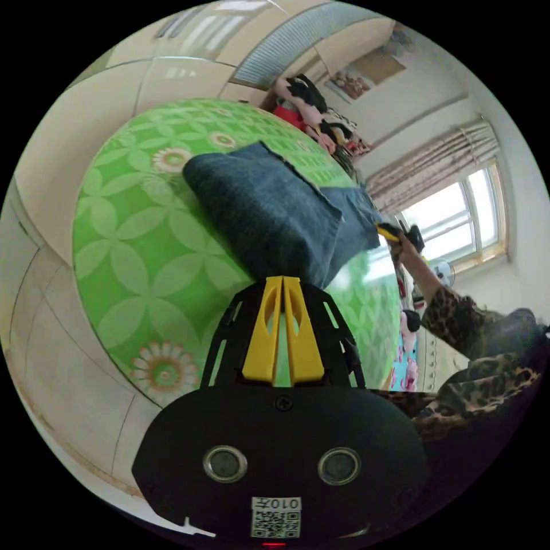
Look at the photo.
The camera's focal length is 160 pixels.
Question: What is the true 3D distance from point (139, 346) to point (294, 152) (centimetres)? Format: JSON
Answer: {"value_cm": 62}

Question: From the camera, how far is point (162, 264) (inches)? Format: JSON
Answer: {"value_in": 6}

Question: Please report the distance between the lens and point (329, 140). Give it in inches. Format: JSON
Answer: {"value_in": 48}

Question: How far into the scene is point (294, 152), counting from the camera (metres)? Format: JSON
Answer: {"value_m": 0.44}

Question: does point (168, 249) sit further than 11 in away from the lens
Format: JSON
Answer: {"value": false}

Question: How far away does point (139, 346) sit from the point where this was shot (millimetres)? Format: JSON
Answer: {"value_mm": 109}

